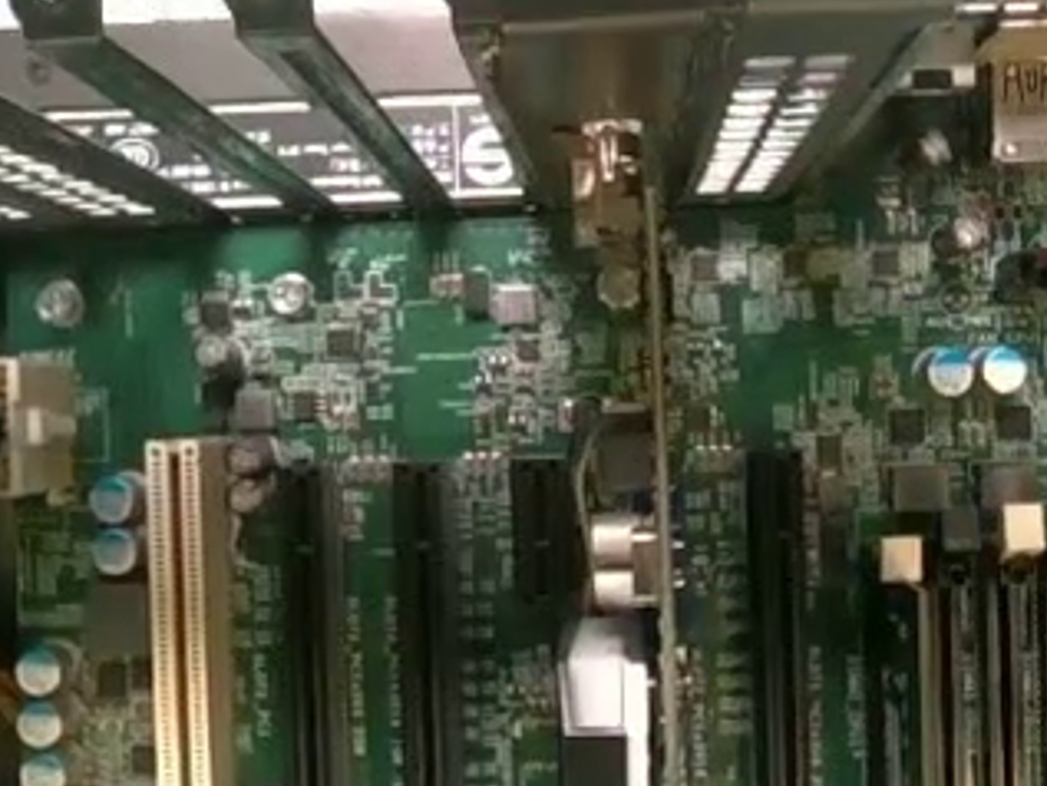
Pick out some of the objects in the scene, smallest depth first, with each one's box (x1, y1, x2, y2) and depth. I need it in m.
1. blue silver capacitor: [915, 347, 978, 400]; 0.220 m
2. blue silver capacitor: [13, 637, 79, 697]; 0.226 m
3. blue silver capacitor: [89, 528, 145, 581]; 0.226 m
4. blue silver capacitor: [86, 469, 145, 525]; 0.226 m

